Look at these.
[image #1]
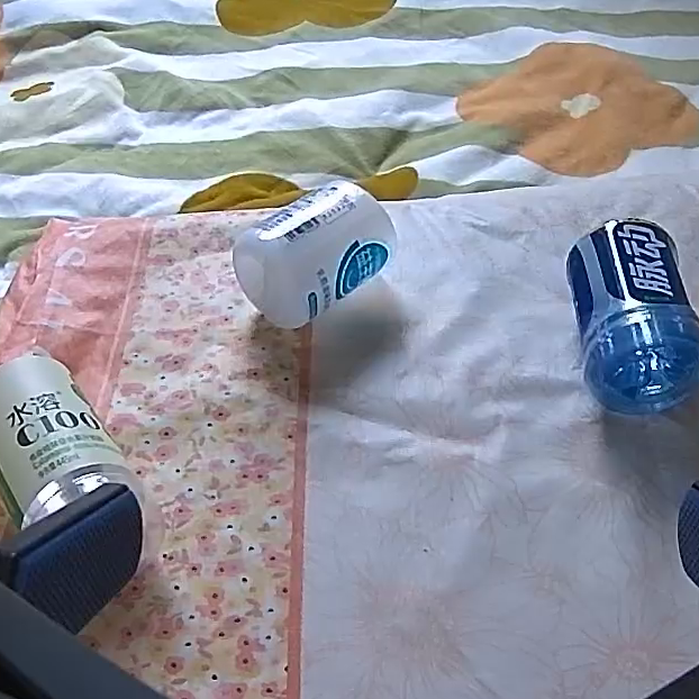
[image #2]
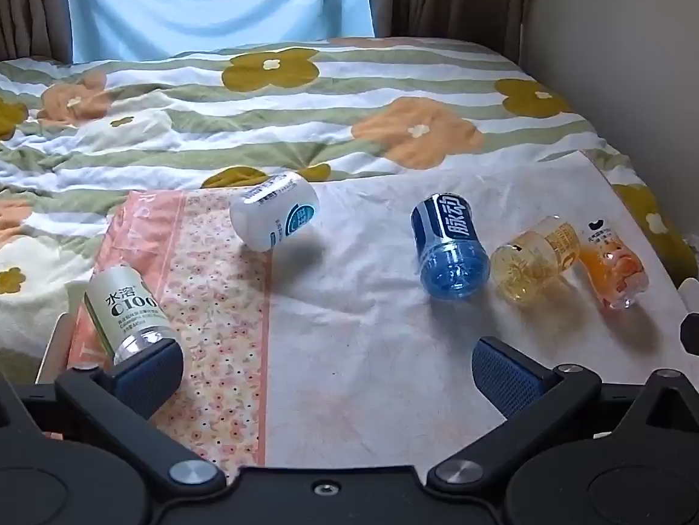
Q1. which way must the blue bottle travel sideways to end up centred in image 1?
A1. left

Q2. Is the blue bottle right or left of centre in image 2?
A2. right

